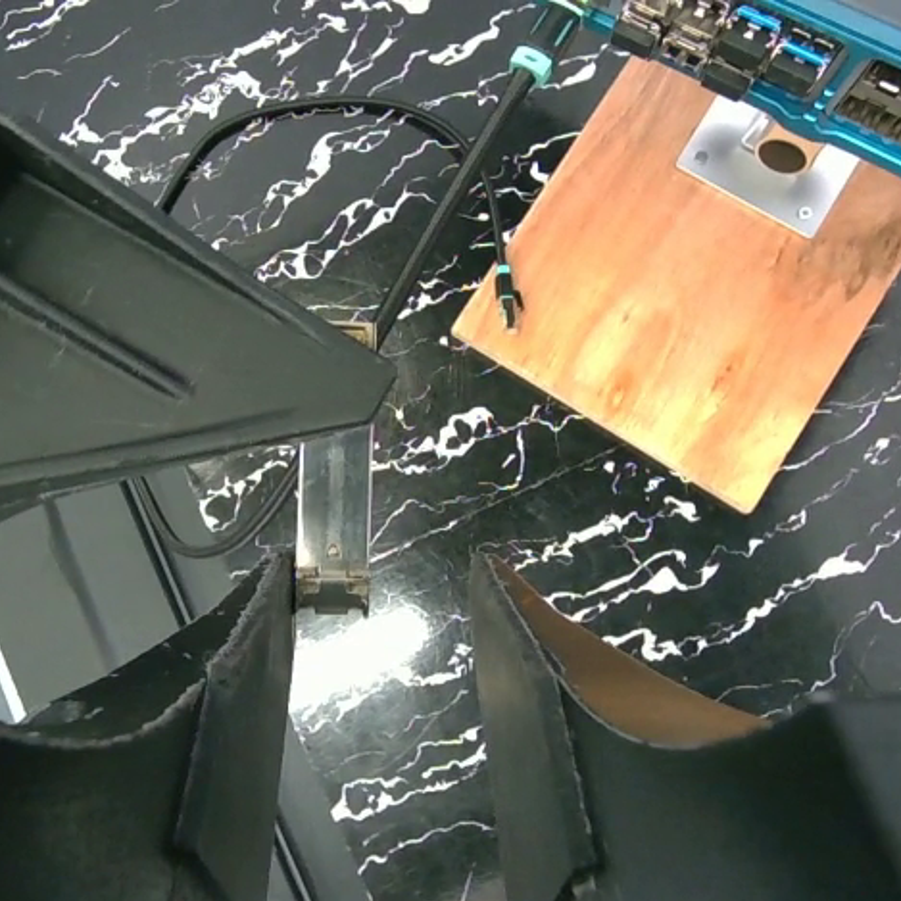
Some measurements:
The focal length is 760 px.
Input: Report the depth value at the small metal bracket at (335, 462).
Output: 14.1 cm.
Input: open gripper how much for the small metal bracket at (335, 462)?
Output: 1.3 cm.
